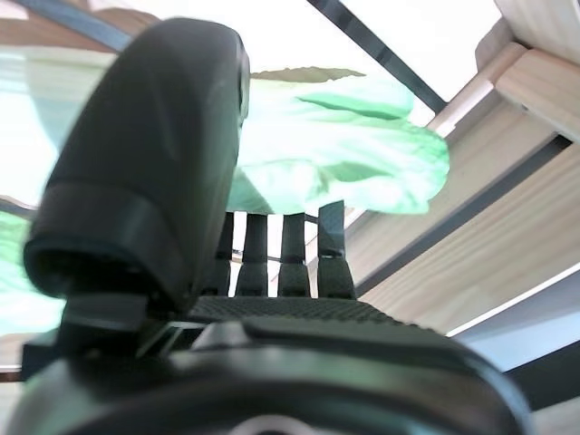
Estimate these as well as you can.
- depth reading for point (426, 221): 24 centimetres
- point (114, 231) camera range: 5 centimetres
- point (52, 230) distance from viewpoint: 5 centimetres
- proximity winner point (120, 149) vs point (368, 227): point (120, 149)
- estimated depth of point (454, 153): 23 centimetres
